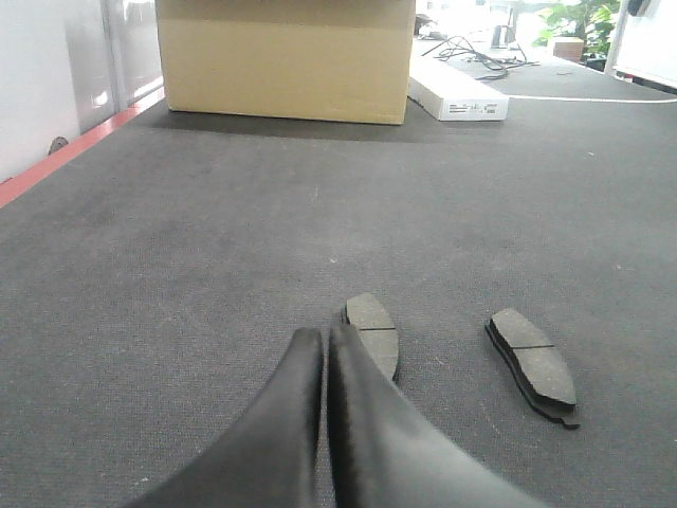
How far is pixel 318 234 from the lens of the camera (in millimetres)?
555

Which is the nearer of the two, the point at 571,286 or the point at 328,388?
the point at 328,388

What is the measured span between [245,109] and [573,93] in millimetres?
900

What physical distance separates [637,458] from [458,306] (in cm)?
16.6

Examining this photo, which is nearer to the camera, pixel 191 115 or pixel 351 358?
pixel 351 358

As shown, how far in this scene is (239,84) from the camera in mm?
983

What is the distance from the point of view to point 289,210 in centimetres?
61.3

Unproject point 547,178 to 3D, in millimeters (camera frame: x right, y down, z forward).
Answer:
(318, -76, 748)

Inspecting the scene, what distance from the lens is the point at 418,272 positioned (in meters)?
0.488

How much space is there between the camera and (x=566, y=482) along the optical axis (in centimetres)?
29.0

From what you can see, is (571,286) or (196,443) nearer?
(196,443)

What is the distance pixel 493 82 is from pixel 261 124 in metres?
0.846

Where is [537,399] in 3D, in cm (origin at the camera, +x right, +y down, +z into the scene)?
(13.6, 10.7, 33.4)

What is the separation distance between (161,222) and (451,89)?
74.5cm

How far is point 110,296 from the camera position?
0.439 metres

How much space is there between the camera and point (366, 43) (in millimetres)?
934

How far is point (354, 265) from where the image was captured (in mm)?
497

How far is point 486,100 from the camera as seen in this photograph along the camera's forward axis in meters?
1.043

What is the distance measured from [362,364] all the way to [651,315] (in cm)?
42.8

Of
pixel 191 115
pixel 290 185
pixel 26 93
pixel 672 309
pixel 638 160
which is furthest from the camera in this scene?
pixel 191 115

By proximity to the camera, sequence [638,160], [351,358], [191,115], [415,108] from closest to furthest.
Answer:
[351,358] → [638,160] → [191,115] → [415,108]

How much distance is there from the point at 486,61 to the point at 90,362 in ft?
5.899

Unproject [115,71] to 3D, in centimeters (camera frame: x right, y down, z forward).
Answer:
(-42.2, -32.4, 106.1)
